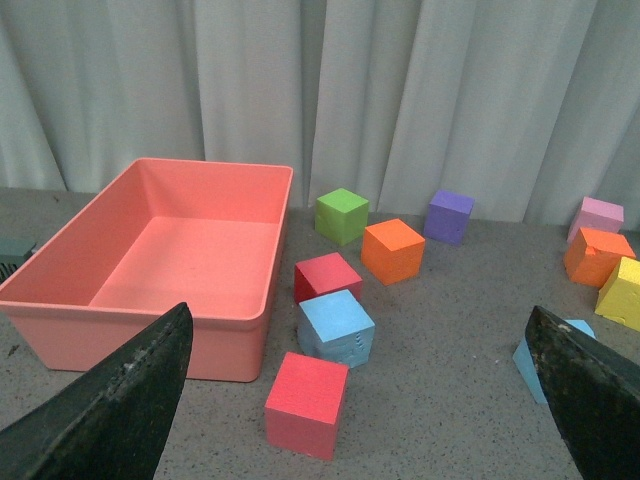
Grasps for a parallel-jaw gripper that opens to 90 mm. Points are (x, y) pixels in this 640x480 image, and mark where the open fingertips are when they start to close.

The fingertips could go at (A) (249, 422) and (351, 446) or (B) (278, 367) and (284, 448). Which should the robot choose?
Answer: A

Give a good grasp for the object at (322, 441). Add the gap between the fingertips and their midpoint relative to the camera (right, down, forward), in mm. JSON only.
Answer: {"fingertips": [[258, 400], [351, 432]], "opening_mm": 87, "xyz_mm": [-13, 150, 349]}

